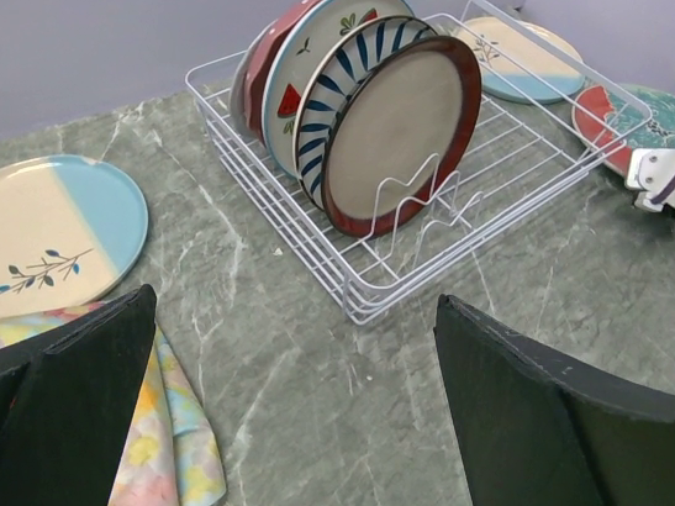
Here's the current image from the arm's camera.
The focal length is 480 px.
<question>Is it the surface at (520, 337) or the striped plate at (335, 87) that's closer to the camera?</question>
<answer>the surface at (520, 337)</answer>
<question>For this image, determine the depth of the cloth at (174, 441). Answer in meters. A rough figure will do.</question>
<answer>0.37m</answer>
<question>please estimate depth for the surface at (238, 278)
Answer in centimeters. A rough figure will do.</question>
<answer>48cm</answer>
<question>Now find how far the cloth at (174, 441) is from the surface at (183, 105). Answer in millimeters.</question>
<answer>423mm</answer>
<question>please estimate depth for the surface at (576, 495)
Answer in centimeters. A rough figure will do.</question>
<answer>7cm</answer>
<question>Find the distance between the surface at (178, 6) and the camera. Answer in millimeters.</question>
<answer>551mm</answer>
